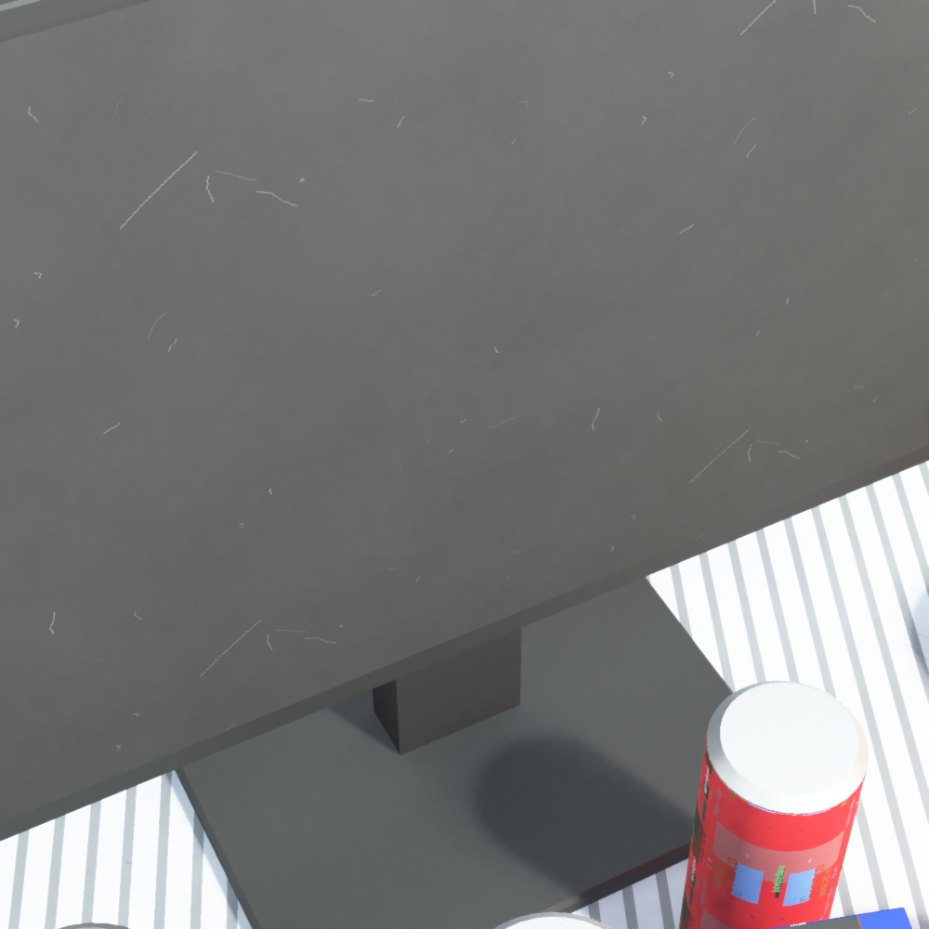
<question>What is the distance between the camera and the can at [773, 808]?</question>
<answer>Somewhere near 60.7 cm.</answer>
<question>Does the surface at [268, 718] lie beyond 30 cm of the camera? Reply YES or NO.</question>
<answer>YES</answer>
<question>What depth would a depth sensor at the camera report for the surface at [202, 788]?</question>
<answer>It's about 75.8 cm away.</answer>
